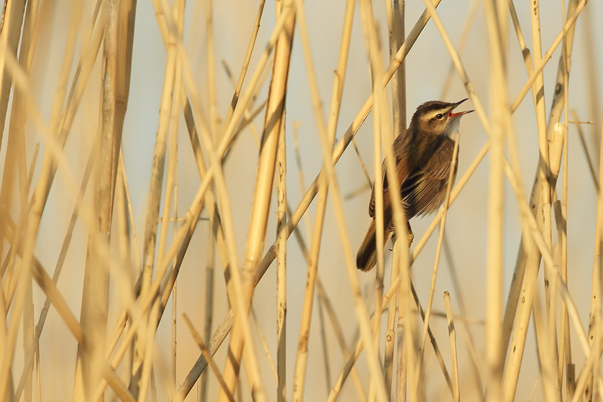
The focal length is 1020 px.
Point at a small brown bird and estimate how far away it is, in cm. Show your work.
Pixel: (418, 169)
Endpoints: (365, 271), (464, 98)
Span in the image = √((464 − 365)² + (271 − 98)²) = 199 px
Real span ≈ 12.0 cm
Depth = focal length × real span / span in the image = 1020 × 12.0 / 199 = 61.5 cm
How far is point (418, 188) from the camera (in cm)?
60.8
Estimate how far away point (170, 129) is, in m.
0.393
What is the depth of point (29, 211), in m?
0.362
